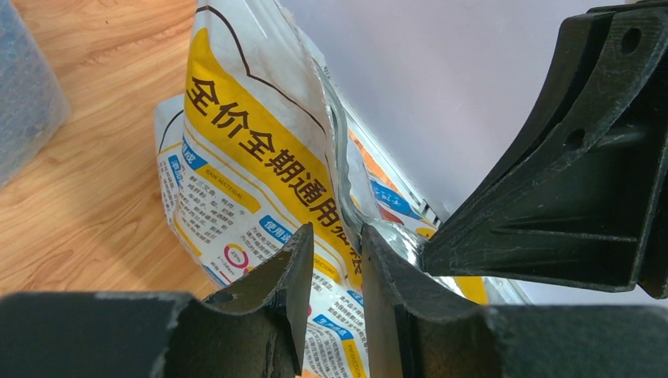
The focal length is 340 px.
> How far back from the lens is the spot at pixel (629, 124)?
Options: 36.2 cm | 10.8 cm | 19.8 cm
10.8 cm
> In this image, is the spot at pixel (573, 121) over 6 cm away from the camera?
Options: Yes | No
Yes
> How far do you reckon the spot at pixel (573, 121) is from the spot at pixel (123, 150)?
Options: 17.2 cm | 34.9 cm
34.9 cm
